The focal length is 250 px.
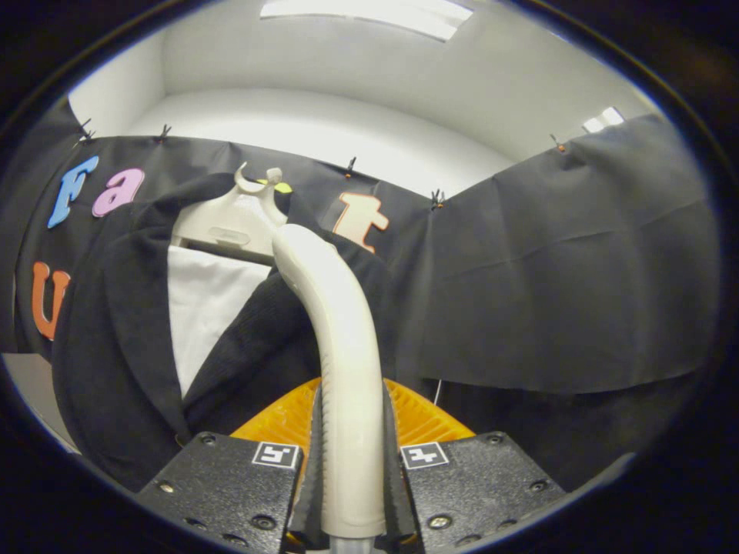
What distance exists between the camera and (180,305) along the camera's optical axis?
177 mm

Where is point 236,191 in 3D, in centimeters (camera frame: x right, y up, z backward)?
(-15.9, 12.1, -25.2)

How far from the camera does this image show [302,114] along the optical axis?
1.104 m

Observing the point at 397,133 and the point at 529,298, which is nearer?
the point at 529,298

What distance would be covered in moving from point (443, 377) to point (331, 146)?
1210 millimetres

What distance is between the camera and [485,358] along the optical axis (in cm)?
55.4

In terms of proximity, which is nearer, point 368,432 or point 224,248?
point 368,432

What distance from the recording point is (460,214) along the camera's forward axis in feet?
2.679

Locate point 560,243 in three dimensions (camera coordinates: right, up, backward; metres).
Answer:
(0.439, 0.089, -0.434)

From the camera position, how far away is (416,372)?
0.777m

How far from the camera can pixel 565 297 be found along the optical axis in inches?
15.69

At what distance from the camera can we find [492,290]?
609 mm

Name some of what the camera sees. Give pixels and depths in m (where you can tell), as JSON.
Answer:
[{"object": "dark jacket", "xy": [112, 347]}, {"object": "cream hanger", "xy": [227, 218]}, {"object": "garment steamer", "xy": [339, 324]}, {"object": "black cloth wall", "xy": [550, 292], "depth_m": 0.438}]

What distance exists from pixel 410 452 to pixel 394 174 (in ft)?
3.970

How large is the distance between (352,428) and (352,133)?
143.8 centimetres

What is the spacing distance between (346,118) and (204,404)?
1630mm

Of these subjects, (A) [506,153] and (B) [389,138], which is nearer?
(B) [389,138]

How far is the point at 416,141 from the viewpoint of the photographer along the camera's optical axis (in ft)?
4.218
